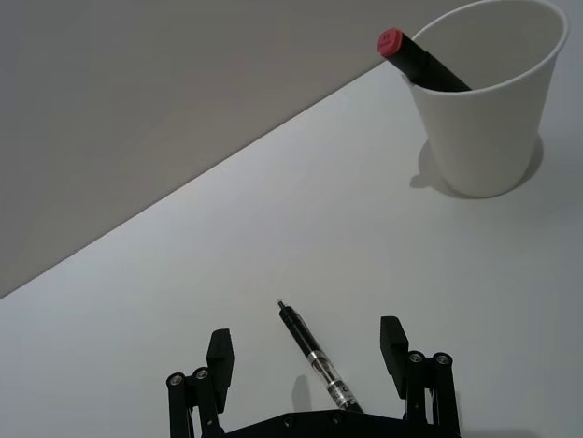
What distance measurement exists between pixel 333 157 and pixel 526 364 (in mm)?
234

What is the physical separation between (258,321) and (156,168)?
0.741 feet

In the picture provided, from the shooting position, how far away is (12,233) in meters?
0.413

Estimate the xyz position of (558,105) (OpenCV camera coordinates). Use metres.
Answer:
(0.220, -0.094, 0.299)

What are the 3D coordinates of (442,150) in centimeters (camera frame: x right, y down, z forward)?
(10.5, -4.8, 25.4)

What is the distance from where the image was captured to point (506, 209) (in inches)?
10.49

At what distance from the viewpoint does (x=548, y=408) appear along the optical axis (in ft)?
0.646

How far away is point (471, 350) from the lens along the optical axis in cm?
22.6

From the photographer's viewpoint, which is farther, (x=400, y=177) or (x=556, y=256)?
(x=400, y=177)

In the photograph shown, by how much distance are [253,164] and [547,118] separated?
0.278 metres

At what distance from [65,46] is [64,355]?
0.286 m

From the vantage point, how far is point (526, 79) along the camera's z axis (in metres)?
0.187

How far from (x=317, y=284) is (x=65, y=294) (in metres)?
0.298

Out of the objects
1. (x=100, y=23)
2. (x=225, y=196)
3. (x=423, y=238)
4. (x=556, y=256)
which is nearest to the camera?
(x=556, y=256)

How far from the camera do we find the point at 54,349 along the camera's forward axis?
1.199ft

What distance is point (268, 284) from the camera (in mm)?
313

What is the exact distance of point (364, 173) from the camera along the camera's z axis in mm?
341

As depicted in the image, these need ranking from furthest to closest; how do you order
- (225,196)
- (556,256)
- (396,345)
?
(225,196) > (556,256) > (396,345)

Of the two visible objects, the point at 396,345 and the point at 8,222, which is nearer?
the point at 396,345

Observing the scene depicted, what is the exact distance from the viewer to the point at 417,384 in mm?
147

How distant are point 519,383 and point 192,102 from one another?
364 millimetres

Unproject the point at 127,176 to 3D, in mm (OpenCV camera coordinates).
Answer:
(-185, -48, 414)
